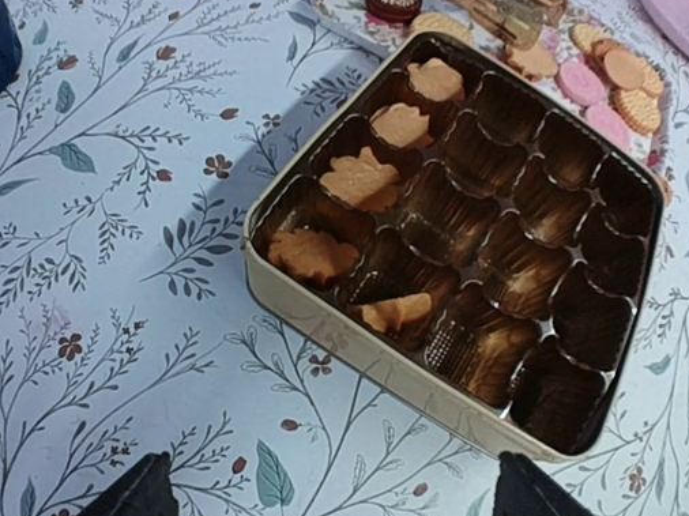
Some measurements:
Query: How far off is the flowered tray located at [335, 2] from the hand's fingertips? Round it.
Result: 0.33 meters
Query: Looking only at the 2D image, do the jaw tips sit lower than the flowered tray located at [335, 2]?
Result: yes
